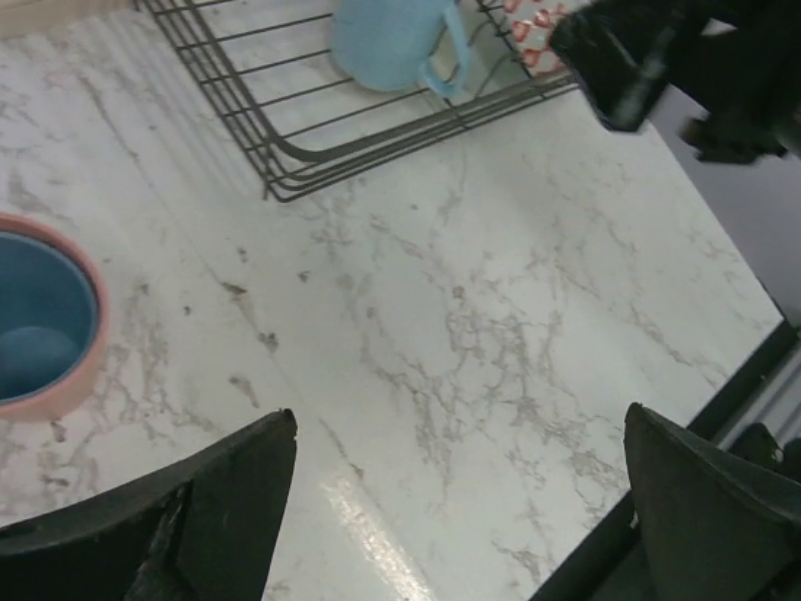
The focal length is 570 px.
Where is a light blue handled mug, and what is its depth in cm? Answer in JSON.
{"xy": [385, 44], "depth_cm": 43.6}
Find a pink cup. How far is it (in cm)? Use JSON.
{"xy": [26, 328], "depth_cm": 33.4}
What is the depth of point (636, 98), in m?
0.232
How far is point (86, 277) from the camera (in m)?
0.263
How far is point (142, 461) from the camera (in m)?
0.352
